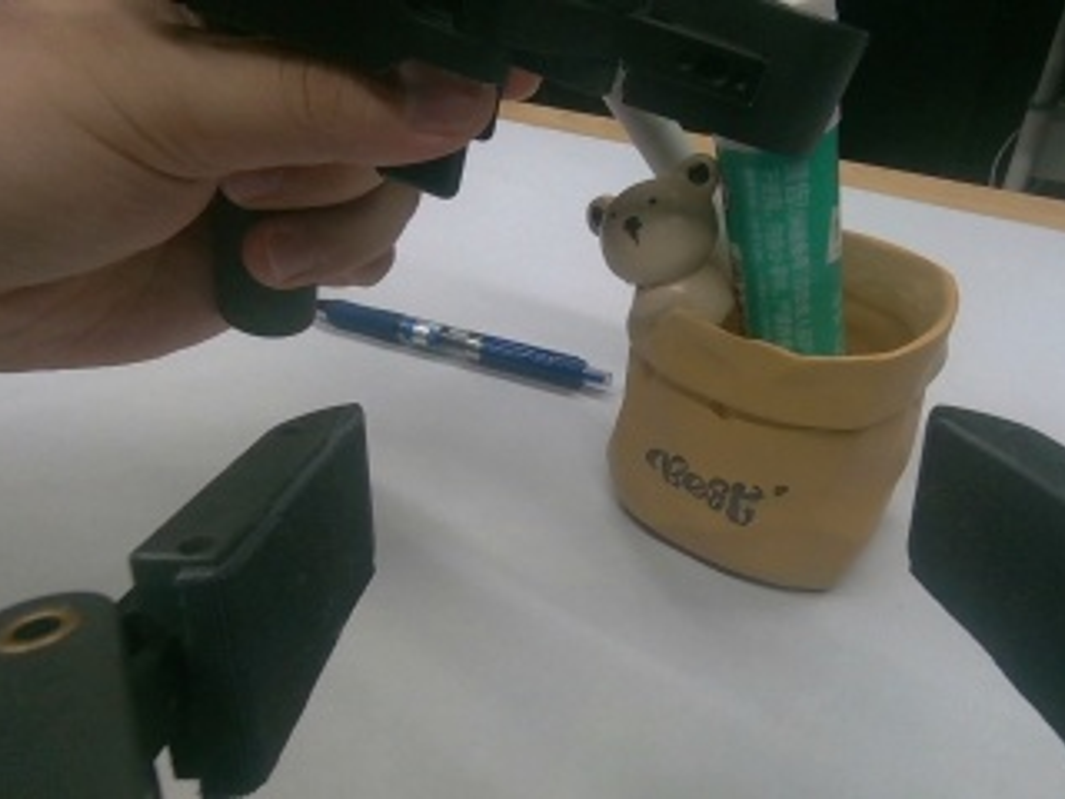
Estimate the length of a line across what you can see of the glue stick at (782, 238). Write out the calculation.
True size ≈ 2.3 cm
Opposite edges: (730, 240), (840, 236)
Size in pixels = √((840 − 730)² + (240 − 236)²) = 110 px
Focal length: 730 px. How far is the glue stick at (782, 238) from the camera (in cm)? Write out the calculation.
Distance = focal length × true size / size in pixels = 730 × 2.3 / 110 = 15.3 cm
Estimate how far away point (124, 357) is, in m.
0.177
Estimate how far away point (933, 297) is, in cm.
17.6
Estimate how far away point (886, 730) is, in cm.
16.5
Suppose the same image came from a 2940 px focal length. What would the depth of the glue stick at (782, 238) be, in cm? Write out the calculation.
Distance = focal length × true size / size in pixels = 2940 × 2.3 / 110 = 61.5 cm
